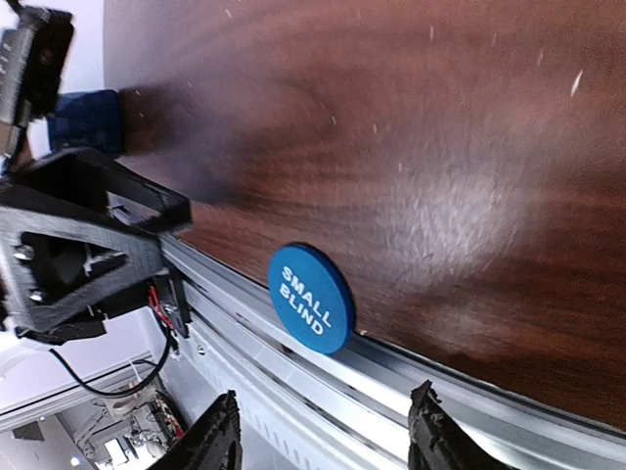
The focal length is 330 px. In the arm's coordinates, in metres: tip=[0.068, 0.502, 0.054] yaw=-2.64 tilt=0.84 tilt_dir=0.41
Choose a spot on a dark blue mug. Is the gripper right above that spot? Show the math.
Dark blue mug: pixel (84, 119)
Spot straight below the gripper: (392, 360)
Error right in the picture ≈ -0.322 m
Error up in the picture ≈ 0.107 m
Picture right, in the arm's axes = (cos(yaw), sin(yaw)) = (cos(-2.64), sin(-2.64)) = (-0.877, -0.481)
Picture up, in the arm's axes = (-sin(yaw), cos(yaw)) = (0.481, -0.877)
Move = error right × picture right + error up × picture up = -0.322 × (-0.877, -0.481) + 0.107 × (0.481, -0.877) = (0.334, 0.061) m
New position = tip + move = (0.068, 0.502) + (0.334, 0.061) = (0.402, 0.563) m
Length of the move = √(0.334² + 0.061²) = 0.340 m
Lined up (within 0.02 m)? 0.340 ≥ 0.02, so no
